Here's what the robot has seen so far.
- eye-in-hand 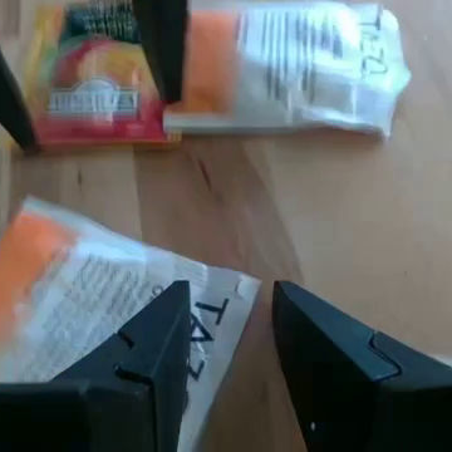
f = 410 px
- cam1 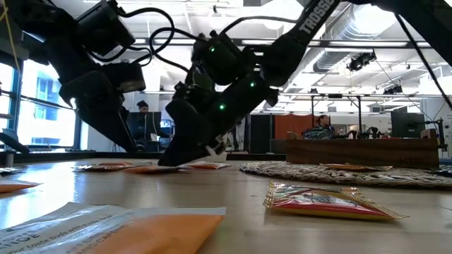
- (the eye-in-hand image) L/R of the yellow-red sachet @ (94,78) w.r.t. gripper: Left
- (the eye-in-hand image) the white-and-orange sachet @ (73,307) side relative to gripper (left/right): Left
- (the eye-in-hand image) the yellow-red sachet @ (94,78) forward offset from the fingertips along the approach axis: 6.4cm
